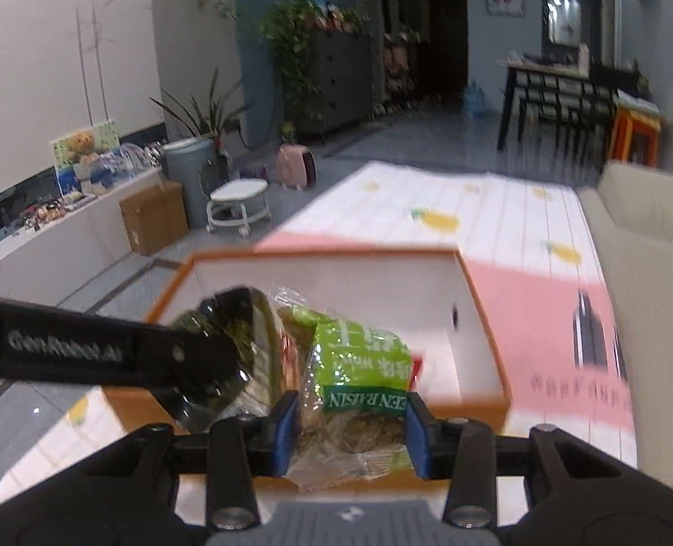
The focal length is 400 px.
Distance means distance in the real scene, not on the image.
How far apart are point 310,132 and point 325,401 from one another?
3.176 m

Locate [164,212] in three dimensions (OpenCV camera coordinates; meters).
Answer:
(-0.744, -0.271, 1.639)

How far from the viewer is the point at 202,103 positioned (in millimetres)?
2151

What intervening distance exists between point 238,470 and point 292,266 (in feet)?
1.190

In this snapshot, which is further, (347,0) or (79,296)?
(347,0)

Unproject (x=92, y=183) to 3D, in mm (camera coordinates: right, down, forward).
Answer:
(-1053, -404, 1500)

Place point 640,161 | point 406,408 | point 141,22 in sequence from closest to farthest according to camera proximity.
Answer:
point 406,408
point 141,22
point 640,161

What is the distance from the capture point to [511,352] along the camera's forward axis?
0.424 metres

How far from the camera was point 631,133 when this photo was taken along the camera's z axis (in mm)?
1913

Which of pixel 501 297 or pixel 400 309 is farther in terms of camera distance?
pixel 501 297

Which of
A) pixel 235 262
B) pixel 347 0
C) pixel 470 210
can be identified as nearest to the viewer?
pixel 235 262

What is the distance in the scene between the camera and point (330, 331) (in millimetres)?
130

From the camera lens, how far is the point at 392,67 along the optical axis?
469.2 centimetres

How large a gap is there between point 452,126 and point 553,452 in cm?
412.9

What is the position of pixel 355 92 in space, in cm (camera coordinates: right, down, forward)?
(16.0, -166.6, 347.7)

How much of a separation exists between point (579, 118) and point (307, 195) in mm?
2585

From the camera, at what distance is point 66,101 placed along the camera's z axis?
1412 mm

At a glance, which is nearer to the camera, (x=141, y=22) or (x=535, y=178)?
(x=141, y=22)

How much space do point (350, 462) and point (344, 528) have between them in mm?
78

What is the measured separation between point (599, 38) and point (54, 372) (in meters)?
5.300

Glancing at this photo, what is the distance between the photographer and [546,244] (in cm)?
64.9

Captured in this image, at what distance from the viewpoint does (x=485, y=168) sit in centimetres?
251.1

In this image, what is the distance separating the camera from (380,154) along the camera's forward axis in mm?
2831
